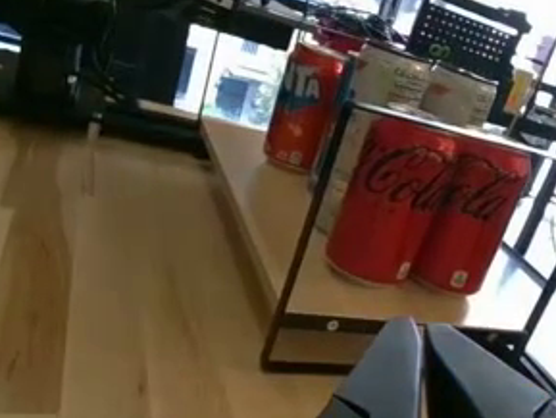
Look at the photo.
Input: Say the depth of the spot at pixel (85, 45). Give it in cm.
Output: It's 70.4 centimeters away.
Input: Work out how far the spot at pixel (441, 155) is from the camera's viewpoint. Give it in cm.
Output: Around 42.6 centimeters.
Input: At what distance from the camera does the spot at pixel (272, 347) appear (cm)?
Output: About 39.7 centimeters from the camera.
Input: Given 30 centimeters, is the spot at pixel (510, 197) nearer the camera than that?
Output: No
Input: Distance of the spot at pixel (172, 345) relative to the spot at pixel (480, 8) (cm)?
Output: The distance is about 239.1 centimeters.
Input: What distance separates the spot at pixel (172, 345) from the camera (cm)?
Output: Roughly 39.9 centimeters from the viewpoint.
